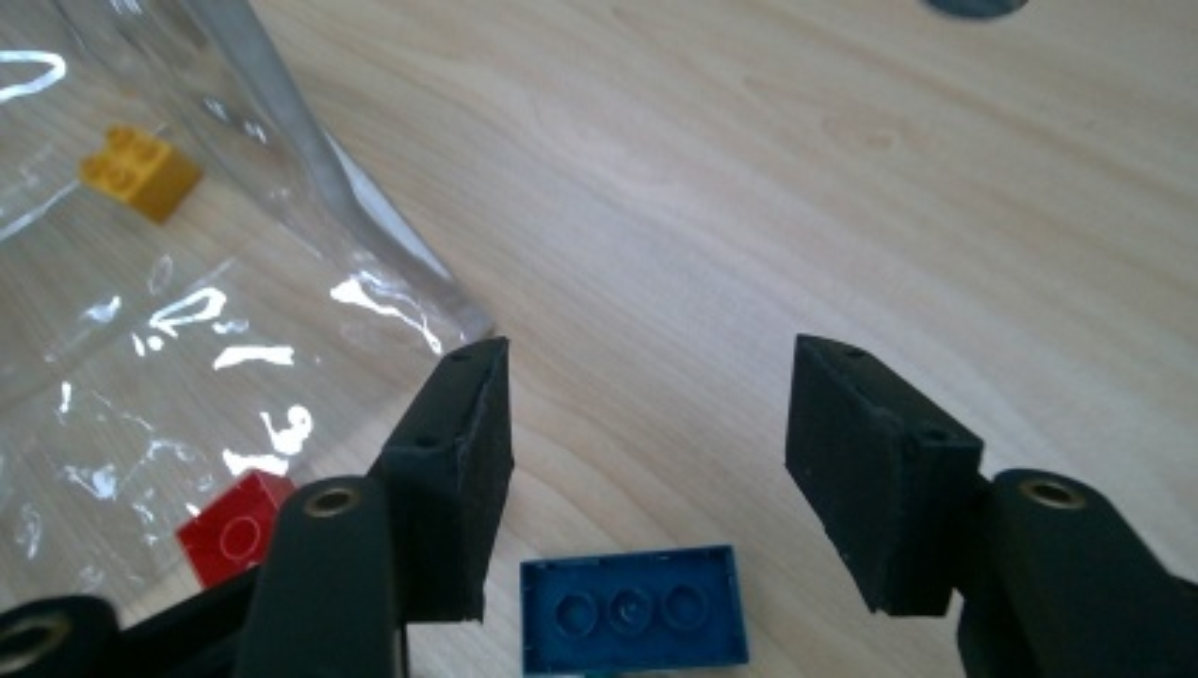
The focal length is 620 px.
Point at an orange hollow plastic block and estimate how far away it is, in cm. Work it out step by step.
Position in the image: (139, 170)
Endpoints: (123, 201), (157, 139)
Size in the image = sqrt((157 - 123)^2 + (201 - 139)^2) = 71 px
True size ≈ 3.0 cm
Distance from the camera = focal length * true size / size in the image = 620 * 3.0 / 71 = 26.2 cm
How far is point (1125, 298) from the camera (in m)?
0.206
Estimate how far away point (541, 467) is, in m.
0.209
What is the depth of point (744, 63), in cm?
26.5
